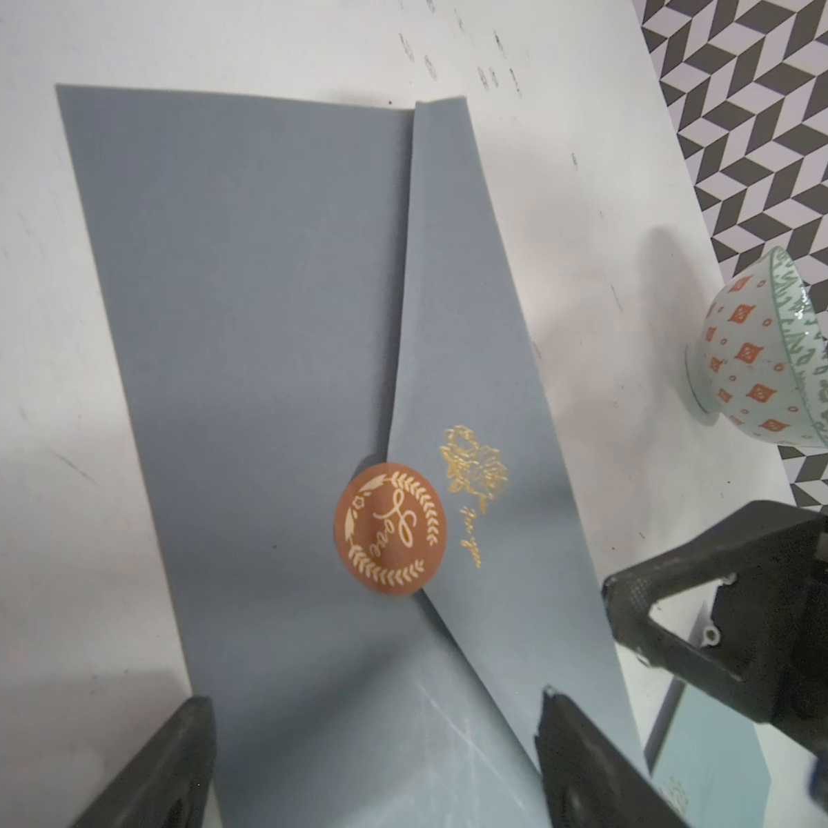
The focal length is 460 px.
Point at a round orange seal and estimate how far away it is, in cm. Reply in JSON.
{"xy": [391, 527], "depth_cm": 13.3}
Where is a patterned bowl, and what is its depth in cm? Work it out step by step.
Pixel: (759, 366)
Opposite edges: (737, 275), (775, 442)
Size in pixels = sqrt((775 - 737)^2 + (442 - 275)^2) = 171 px
Actual size ≈ 10.4 cm
Depth = focal length * actual size / size in pixels = 460 * 10.4 / 171 = 28.0 cm
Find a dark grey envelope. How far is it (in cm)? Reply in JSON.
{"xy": [294, 237], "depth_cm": 13.8}
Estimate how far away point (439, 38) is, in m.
0.21
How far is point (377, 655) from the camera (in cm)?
12.9
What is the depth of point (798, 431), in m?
0.26
